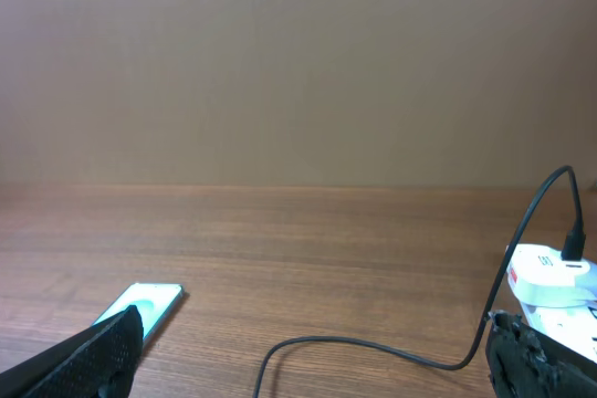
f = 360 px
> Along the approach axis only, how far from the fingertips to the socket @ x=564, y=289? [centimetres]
17.3 cm along the approach axis.
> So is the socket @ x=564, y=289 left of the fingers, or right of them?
I'm going with right.
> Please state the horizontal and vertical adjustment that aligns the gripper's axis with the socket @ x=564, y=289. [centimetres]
It's 21.0 cm to the right and 12.5 cm down in the gripper's frame.
